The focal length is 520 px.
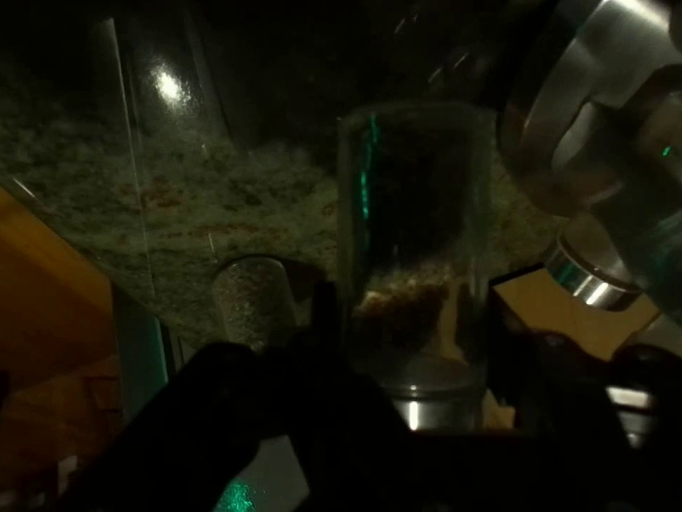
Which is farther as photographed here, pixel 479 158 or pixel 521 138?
pixel 521 138

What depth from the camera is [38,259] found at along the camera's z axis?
150.8cm

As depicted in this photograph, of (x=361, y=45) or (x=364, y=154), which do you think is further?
(x=361, y=45)

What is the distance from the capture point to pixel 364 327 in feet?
0.458

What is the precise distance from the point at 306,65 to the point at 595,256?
0.151 m

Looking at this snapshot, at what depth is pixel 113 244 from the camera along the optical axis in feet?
0.777

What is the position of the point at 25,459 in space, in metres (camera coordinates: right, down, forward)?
(-1.673, 1.078, 2.660)

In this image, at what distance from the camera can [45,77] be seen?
0.162 meters

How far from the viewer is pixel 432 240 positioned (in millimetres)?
138

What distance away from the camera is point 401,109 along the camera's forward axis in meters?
0.137

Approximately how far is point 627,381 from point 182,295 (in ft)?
0.748

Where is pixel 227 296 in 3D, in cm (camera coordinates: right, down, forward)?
(-6.0, 2.1, 27.0)

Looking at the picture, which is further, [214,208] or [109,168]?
[214,208]

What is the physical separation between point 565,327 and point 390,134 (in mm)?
312

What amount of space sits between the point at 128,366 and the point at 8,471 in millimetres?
2844

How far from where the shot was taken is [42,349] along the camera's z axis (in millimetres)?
1885

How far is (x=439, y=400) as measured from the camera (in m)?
0.137
